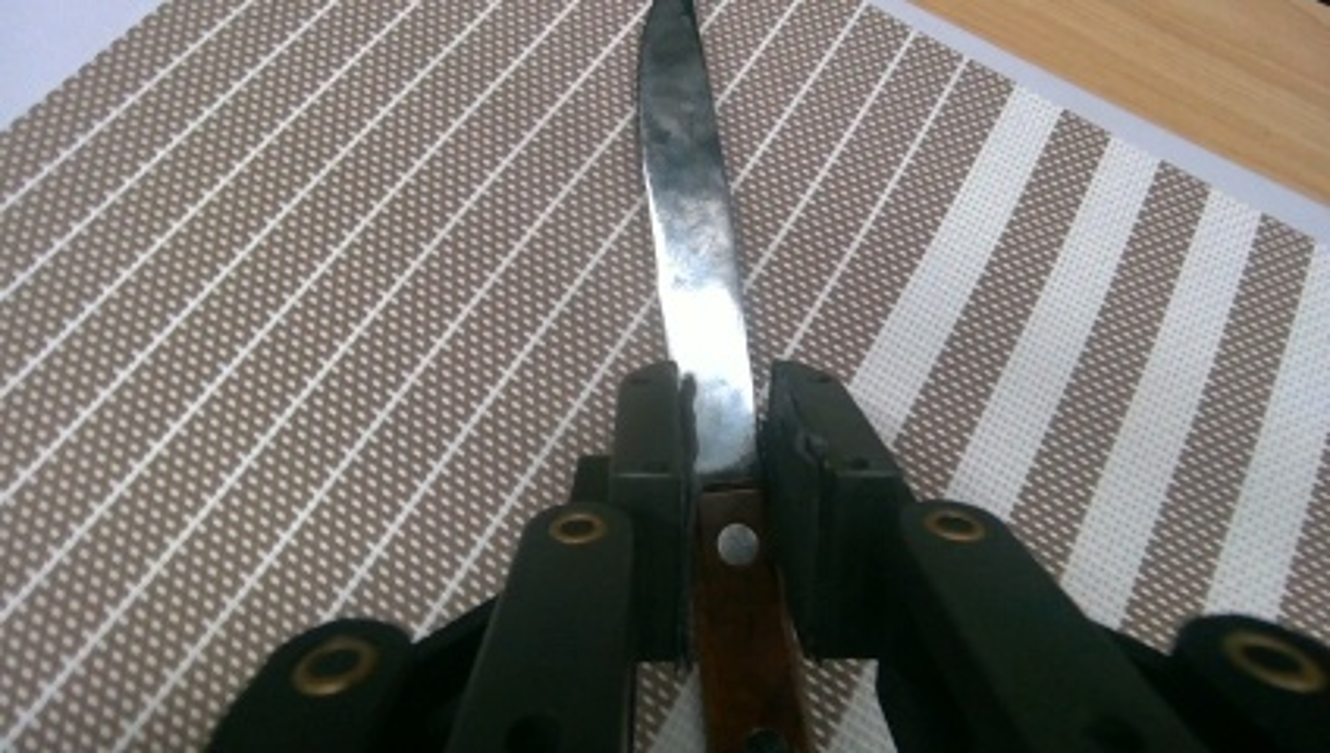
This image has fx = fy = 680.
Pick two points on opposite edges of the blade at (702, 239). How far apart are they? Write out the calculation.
Physical size ≈ 1.2 cm
Endpoints: (657, 245), (734, 236)
Size in the image = sqrt((734 - 657)^2 + (245 - 236)^2) = 78 px
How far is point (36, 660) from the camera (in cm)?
9.6
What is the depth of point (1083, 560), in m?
0.115
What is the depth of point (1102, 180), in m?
0.142
